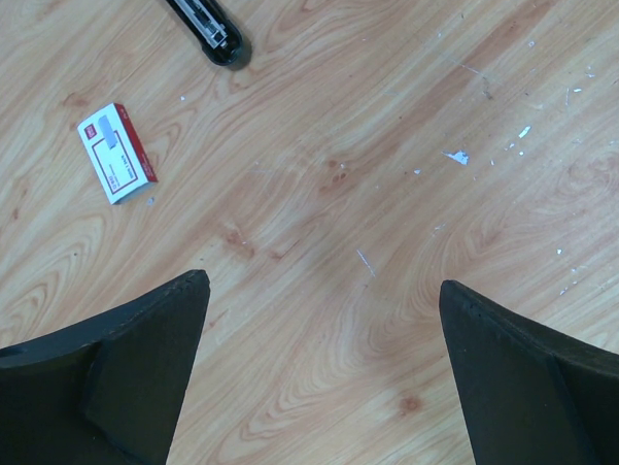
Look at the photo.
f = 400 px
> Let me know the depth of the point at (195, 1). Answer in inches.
10.7 inches
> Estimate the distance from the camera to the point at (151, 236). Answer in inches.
12.7 inches
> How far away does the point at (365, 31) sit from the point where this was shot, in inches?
10.7 inches
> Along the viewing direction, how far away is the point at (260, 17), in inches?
11.4 inches
